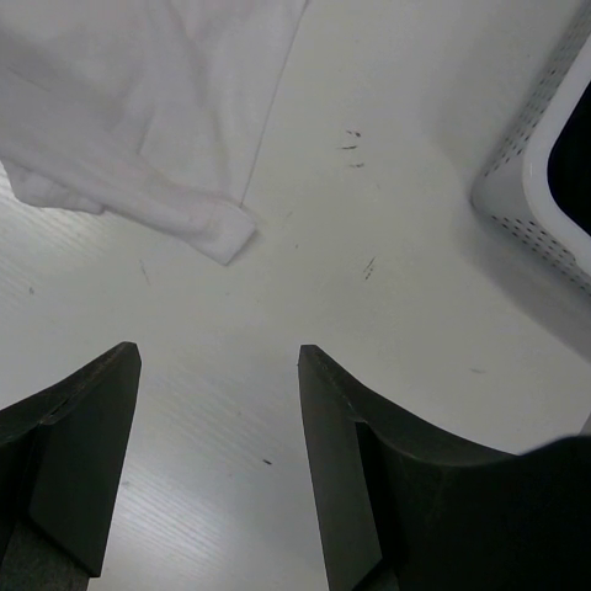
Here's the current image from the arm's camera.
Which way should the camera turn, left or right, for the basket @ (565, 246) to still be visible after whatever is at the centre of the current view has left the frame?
right
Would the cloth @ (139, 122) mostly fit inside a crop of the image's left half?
yes
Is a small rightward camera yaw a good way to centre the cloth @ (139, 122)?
no
